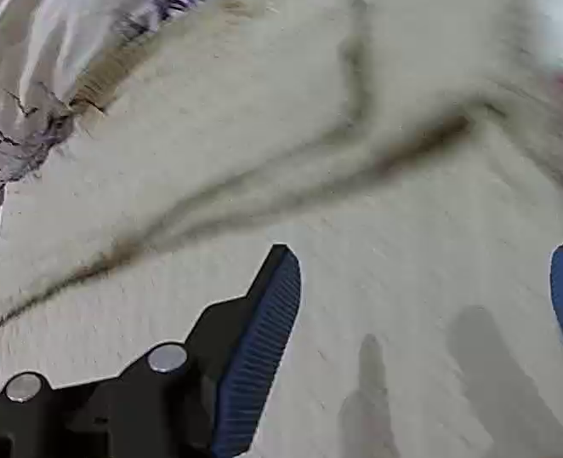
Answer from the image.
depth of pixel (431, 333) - 0.161 meters
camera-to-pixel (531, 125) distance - 0.157 meters
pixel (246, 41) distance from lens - 0.318 meters
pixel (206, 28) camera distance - 0.354 meters
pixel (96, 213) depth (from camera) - 0.354 meters
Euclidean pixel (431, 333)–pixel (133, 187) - 0.231 meters
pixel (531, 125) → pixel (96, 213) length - 0.293 meters
